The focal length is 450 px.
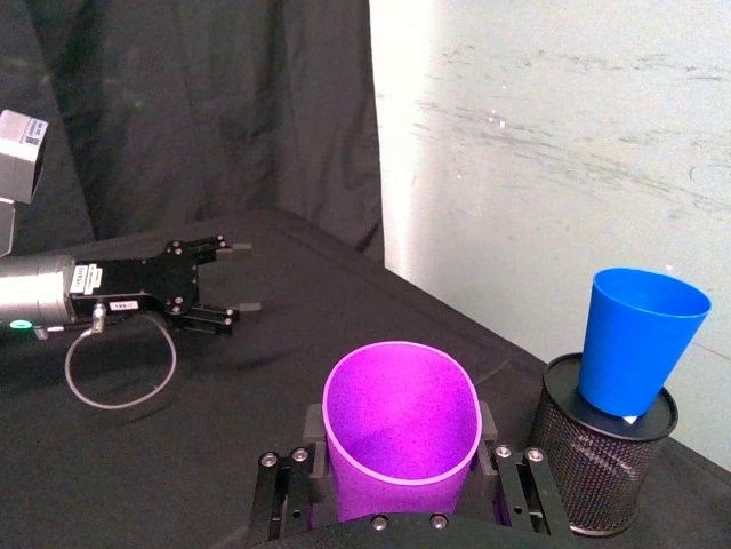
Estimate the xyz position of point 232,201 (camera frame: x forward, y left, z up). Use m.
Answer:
(0.865, 0.254, 0.141)

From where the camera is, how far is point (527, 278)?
809 mm

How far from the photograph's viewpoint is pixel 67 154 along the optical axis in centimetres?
68.3

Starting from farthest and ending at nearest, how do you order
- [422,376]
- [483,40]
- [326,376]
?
[483,40] > [326,376] > [422,376]

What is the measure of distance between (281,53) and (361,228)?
14.49 inches

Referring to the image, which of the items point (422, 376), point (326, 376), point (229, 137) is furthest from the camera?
point (229, 137)

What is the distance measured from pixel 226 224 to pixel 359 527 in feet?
2.521

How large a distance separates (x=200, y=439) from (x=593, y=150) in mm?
631

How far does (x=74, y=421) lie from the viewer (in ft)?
1.298

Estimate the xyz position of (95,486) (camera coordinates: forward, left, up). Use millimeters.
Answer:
(339, 205, -161)

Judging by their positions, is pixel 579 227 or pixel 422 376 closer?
pixel 422 376

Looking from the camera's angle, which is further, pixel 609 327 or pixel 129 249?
pixel 129 249

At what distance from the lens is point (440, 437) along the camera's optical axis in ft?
0.557

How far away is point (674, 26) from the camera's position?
1.744ft

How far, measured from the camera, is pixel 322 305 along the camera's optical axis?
1.898 feet

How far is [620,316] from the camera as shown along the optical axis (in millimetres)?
256

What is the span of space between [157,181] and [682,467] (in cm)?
81.4

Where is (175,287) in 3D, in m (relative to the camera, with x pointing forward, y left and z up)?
(0.385, 0.162, -0.011)

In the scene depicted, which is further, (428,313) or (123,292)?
(428,313)

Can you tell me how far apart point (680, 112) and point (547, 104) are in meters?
0.187

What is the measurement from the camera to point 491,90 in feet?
2.515

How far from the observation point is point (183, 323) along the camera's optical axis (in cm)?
37.8

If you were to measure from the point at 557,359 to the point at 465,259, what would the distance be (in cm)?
60.2
